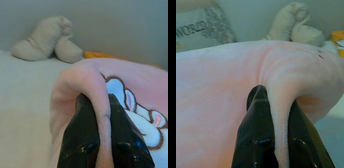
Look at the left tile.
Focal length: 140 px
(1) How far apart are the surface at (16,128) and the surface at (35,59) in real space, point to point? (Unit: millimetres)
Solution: About 549 millimetres.
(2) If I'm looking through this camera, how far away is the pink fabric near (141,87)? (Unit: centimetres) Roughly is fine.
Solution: About 13 centimetres.
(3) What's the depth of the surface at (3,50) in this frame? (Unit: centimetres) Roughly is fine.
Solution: About 95 centimetres.
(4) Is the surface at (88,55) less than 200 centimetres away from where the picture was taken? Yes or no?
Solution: Yes.
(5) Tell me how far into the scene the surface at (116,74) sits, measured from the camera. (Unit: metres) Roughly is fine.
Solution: About 0.12 metres.
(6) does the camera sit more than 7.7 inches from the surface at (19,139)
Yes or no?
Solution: Yes.
